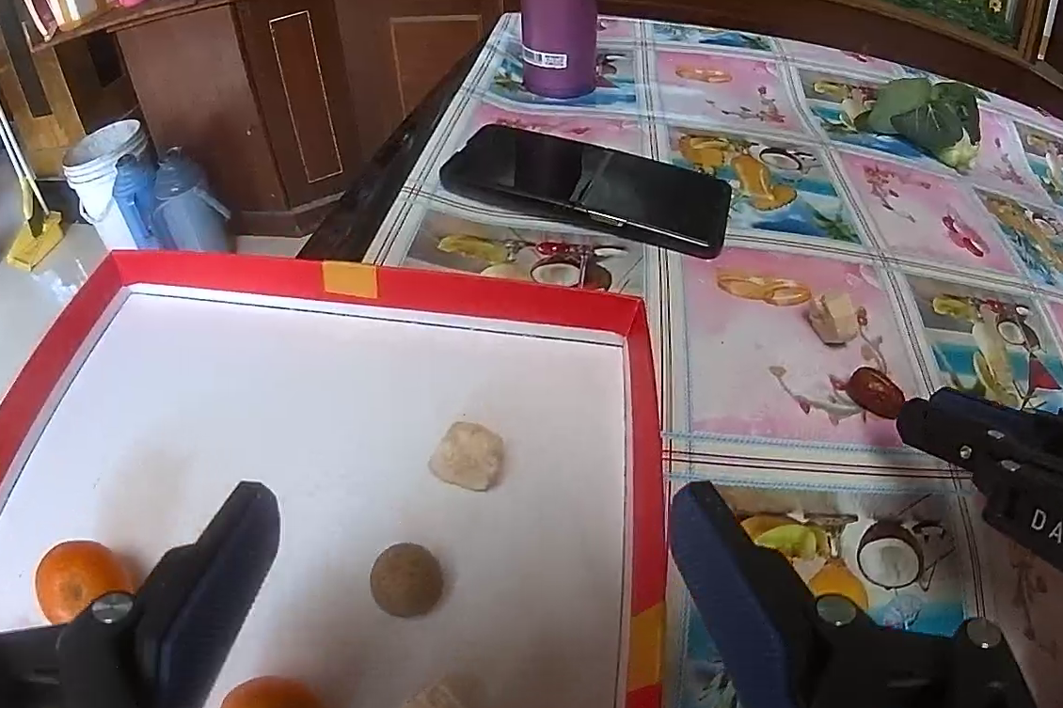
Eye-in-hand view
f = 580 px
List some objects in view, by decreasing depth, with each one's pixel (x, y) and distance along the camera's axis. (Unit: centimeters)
white bucket: [89, 166], 138.6 cm
black smartphone: [573, 182], 32.6 cm
beige cube: [832, 316], 23.1 cm
brown round nut: [876, 393], 21.0 cm
beige cube: [469, 455], 19.3 cm
brown round nut: [406, 580], 15.7 cm
orange fruit: [71, 574], 13.8 cm

